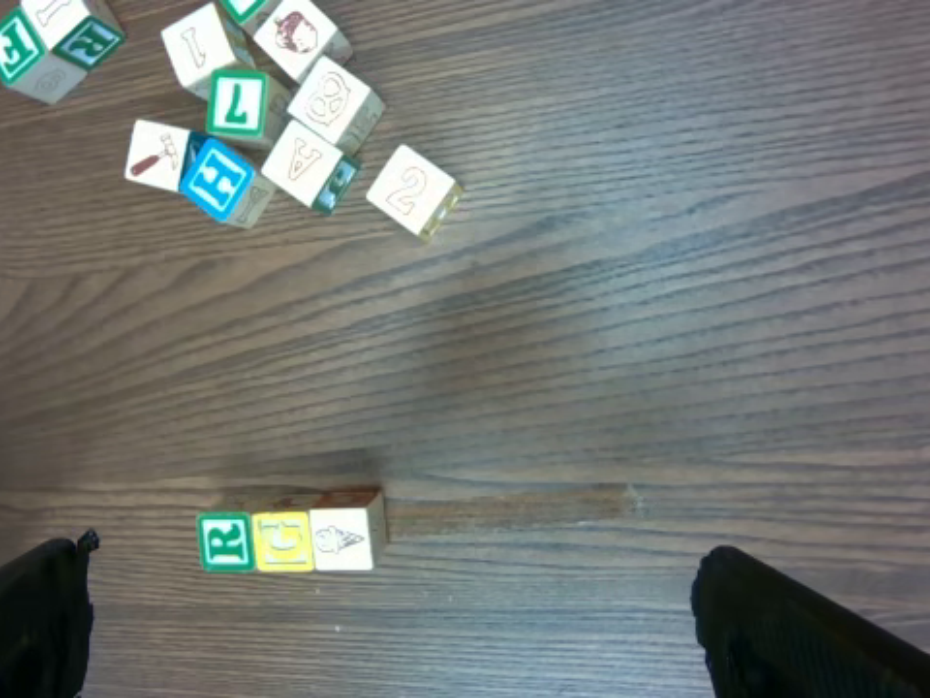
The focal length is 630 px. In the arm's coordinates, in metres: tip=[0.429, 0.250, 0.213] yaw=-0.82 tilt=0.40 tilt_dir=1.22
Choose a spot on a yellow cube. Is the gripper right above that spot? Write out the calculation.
Yellow cube: at (283, 539)
Going straight down, the gripper lands at: (493, 384)
Error right in the picture ≈ -0.099 m
Error up in the picture ≈ -0.076 m
Picture right, in the arm's axes = (cos(yaw), sin(yaw)) = (cos(-0.82), sin(-0.82)) = (0.682, -0.731)
Picture up, in the arm's axes = (-sin(yaw), cos(yaw)) = (0.731, 0.682)
Move = error right · picture right + error up · picture up = -0.099 · (0.682, -0.731) + (-0.076) · (0.731, 0.682) = (-0.123, 0.021) m
New position = tip + move = (0.429, 0.250) + (-0.123, 0.021) = (0.306, 0.271) m
Distance to move = √((-0.123)² + 0.021²) = 0.125 m
Lined up (within 0.02 m)? 0.125 ≥ 0.02, so no
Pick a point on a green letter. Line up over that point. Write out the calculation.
Green letter: at (223, 539)
Going straight down, the gripper lands at: (493, 384)
Error right in the picture ≈ -0.132 m
Error up in the picture ≈ -0.078 m
Picture right, in the arm's axes = (cos(yaw), sin(yaw)) = (cos(-0.82), sin(-0.82)) = (0.682, -0.731)
Picture up, in the arm's axes = (-sin(yaw), cos(yaw)) = (0.731, 0.682)
Move = error right · picture right + error up · picture up = -0.132 · (0.682, -0.731) + (-0.078) · (0.731, 0.682) = (-0.147, 0.043) m
New position = tip + move = (0.429, 0.250) + (-0.147, 0.043) = (0.282, 0.293) m
Distance to move = √((-0.147)² + 0.043²) = 0.153 m
Lined up before the move (within 0.02 m)? 0.153 ≥ 0.02, so no
